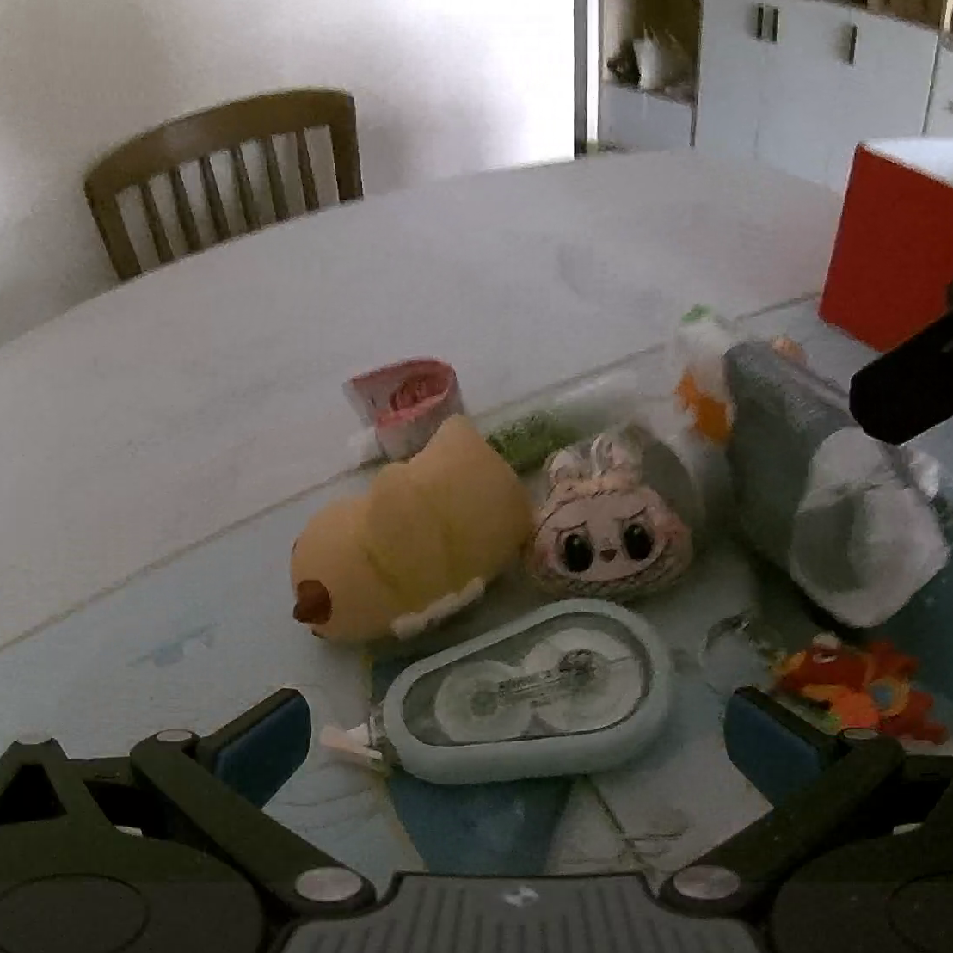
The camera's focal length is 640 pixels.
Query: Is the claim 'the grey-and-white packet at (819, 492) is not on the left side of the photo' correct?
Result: yes
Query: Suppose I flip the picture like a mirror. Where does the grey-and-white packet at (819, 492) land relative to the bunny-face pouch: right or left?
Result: left
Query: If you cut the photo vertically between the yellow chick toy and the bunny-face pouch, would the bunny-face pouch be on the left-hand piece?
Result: no
